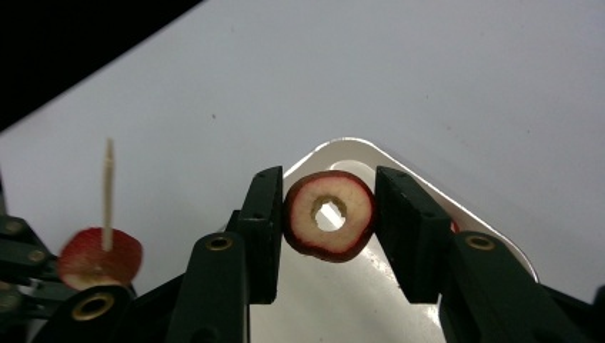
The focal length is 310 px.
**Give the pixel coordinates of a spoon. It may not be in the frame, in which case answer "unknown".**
unknown

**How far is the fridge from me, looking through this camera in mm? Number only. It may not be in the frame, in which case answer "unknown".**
unknown

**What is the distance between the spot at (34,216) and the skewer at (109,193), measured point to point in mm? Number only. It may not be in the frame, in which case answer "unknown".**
86

